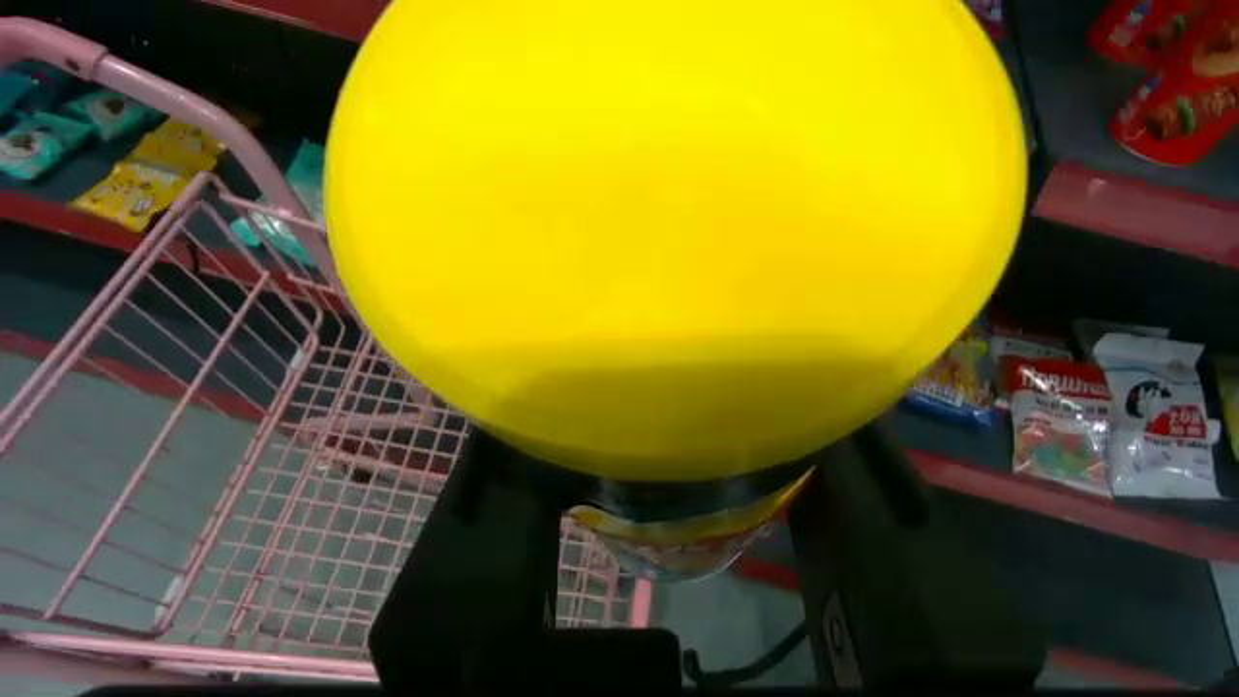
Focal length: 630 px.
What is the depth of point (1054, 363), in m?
0.83
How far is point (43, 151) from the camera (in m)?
0.91
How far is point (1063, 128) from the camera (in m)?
0.48
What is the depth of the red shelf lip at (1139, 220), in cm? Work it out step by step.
True size ≈ 4.2 cm
Opposite edges: (1135, 242), (1148, 183)
Apparent size = √((1148 - 1135)² + (242 - 183)²) = 60 px
Distance from the camera = focal length · true size / apparent size = 630 · 4.2 / 60 = 44.1 cm
